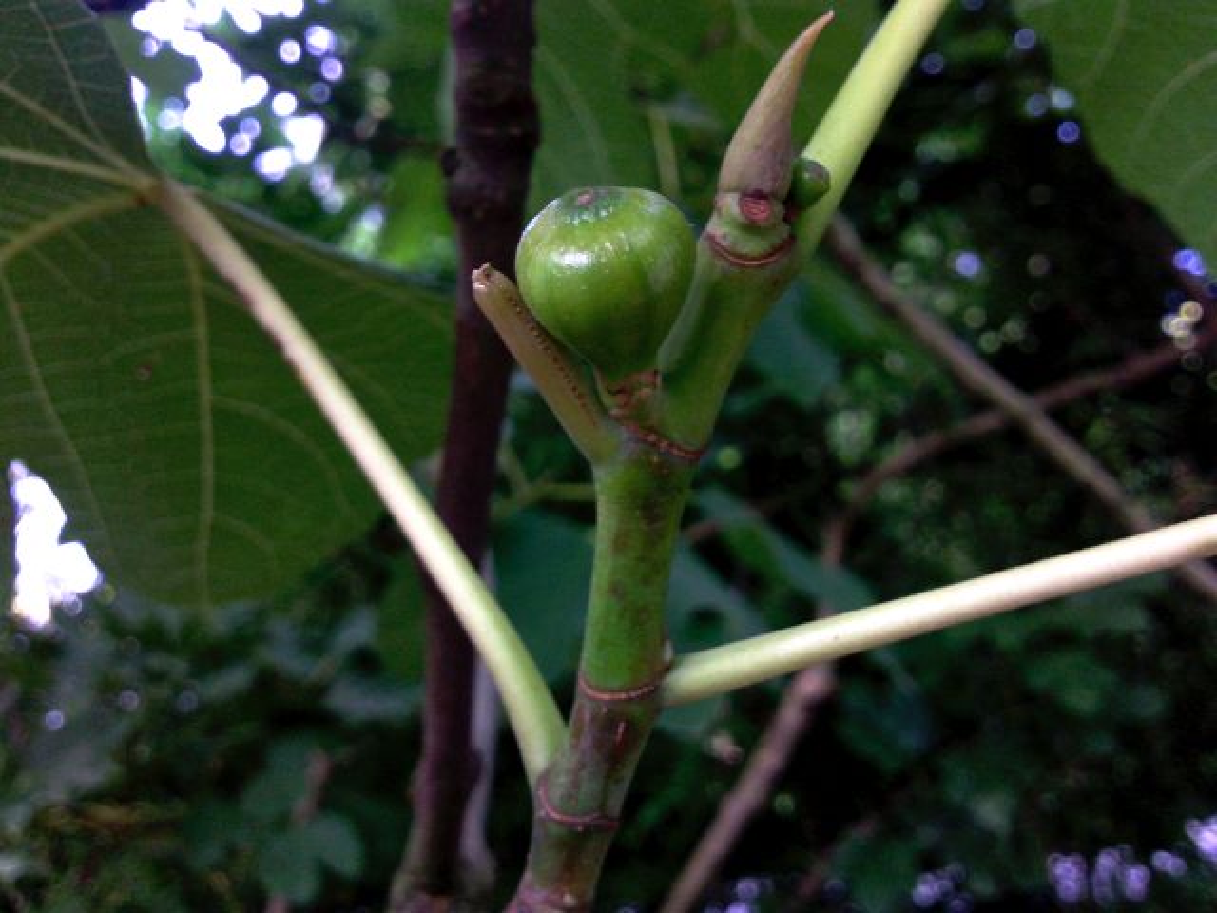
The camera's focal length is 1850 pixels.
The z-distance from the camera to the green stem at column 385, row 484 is 26 cm.
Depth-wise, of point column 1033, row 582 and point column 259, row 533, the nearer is point column 1033, row 582.
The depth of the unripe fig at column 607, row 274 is 20 cm.
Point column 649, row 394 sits 21 cm from the camera.
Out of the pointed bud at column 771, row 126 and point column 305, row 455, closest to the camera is the pointed bud at column 771, row 126.
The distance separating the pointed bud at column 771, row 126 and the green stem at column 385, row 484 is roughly 9 cm.
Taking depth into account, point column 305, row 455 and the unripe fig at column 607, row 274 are 18 cm apart.
